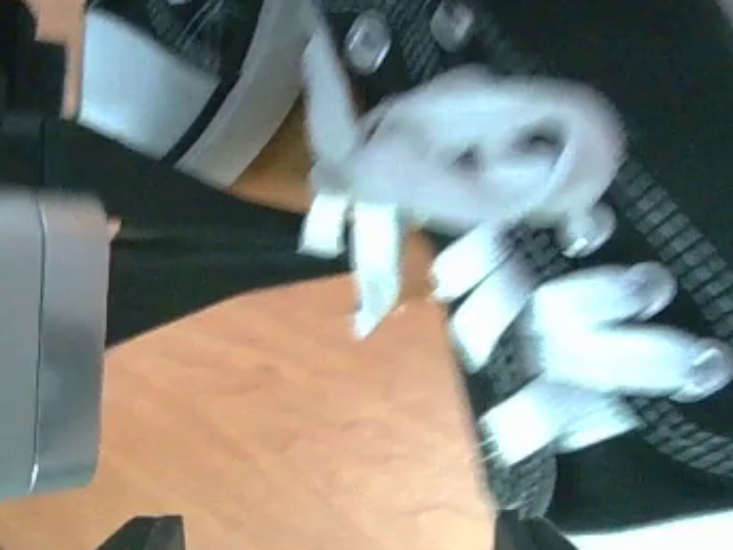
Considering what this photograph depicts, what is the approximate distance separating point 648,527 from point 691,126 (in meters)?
0.073

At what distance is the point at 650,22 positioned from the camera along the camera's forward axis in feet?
0.524

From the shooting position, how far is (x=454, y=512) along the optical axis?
229 mm

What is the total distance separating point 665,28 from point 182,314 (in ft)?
0.369

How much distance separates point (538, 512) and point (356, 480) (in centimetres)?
9.3

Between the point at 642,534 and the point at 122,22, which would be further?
the point at 122,22

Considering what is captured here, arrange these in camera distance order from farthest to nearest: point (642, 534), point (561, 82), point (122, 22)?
point (122, 22) → point (561, 82) → point (642, 534)

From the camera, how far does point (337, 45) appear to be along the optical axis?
0.564 feet

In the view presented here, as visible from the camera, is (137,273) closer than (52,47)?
Yes

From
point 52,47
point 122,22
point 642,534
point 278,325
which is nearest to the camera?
point 642,534

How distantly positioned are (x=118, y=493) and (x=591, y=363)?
0.756 feet

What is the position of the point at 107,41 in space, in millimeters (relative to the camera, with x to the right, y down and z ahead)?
(-78, -70, 246)

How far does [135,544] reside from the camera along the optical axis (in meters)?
0.080

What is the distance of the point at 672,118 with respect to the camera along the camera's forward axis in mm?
159

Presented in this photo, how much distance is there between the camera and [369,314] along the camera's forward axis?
0.204 metres

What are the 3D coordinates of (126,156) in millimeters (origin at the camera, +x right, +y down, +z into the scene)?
(-49, -24, 168)

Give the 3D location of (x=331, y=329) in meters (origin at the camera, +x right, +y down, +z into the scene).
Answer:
(-0.011, 0.016, 0.251)

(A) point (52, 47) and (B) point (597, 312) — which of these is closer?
(B) point (597, 312)

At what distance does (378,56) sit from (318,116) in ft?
0.058

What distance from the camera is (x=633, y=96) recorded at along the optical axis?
0.535 feet

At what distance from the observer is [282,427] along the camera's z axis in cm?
26.7

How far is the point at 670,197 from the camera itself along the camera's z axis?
15.8 centimetres

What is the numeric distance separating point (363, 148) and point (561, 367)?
2.16 inches
